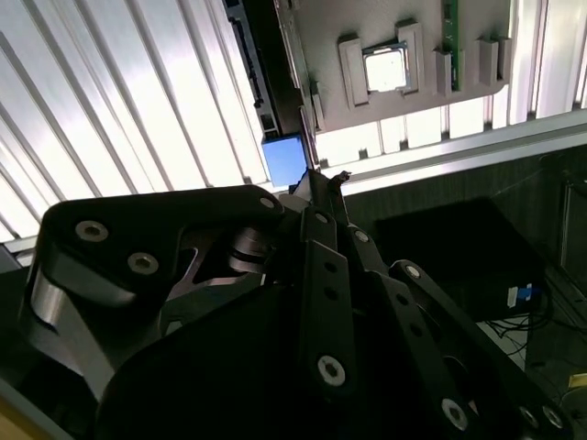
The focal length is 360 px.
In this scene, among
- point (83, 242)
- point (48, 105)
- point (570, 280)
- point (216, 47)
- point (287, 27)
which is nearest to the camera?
point (83, 242)

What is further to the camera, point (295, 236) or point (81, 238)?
point (295, 236)

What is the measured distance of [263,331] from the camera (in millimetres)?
76

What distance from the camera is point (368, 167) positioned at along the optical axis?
36.3cm

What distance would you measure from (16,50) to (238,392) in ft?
1.220

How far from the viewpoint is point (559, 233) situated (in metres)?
1.243

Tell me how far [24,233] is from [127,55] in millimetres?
247

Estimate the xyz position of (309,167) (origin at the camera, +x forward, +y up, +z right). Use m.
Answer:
(0.192, 0.027, 0.009)

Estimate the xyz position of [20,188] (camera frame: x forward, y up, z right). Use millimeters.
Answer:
(374, 31, -283)

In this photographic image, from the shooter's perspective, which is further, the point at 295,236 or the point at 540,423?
the point at 295,236

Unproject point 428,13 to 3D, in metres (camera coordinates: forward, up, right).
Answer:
(0.281, 0.160, 0.107)

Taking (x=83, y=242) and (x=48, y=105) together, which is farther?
(x=48, y=105)

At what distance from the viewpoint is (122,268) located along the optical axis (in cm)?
7.3

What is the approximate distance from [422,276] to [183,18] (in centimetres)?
28.3

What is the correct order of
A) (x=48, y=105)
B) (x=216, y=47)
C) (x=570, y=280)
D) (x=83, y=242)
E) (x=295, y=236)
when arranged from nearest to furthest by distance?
(x=83, y=242) < (x=295, y=236) < (x=216, y=47) < (x=48, y=105) < (x=570, y=280)

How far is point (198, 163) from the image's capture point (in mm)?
362

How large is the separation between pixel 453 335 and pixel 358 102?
250 millimetres

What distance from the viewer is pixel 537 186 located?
1.283 meters

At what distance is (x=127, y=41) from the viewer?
0.300m

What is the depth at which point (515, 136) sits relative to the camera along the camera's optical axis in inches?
13.60

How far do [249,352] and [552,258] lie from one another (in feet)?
5.237

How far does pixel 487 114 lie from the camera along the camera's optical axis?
0.333 m

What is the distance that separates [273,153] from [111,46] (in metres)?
0.214
